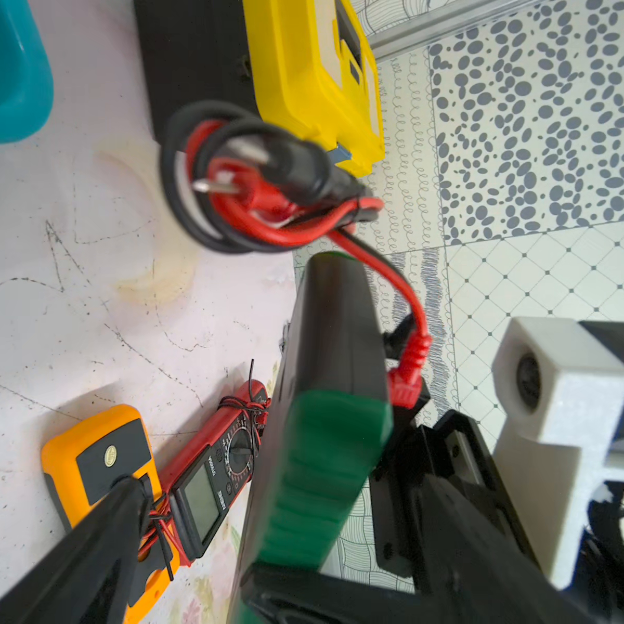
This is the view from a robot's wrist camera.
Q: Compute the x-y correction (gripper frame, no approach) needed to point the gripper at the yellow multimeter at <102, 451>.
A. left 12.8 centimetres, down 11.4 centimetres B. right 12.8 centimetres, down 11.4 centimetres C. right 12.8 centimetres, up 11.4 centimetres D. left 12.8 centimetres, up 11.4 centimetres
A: A
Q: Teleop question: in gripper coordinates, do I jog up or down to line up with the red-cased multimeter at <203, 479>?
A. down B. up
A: A
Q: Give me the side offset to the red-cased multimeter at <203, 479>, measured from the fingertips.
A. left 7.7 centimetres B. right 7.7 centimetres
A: A
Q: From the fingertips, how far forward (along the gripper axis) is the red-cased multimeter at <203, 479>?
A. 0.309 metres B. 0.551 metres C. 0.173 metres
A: C
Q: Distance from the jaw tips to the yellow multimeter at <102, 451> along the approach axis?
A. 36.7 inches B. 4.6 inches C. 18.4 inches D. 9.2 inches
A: B
